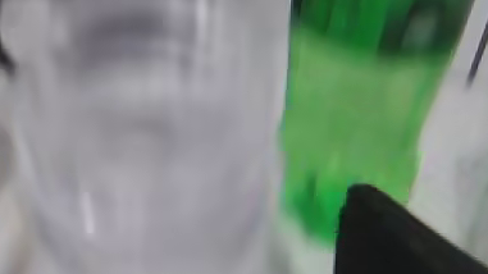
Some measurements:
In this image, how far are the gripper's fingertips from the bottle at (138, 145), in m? approx. 0.188 m
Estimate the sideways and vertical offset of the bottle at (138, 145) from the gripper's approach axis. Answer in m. 0.007 m to the left, then 0.071 m down
